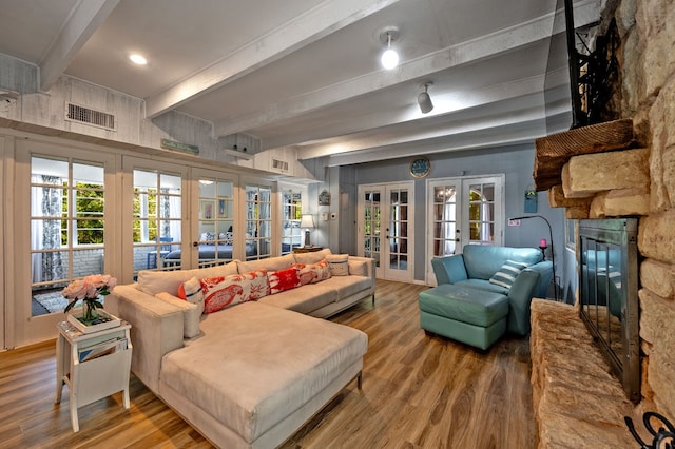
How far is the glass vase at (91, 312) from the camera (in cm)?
181.8
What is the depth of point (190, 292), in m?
2.279
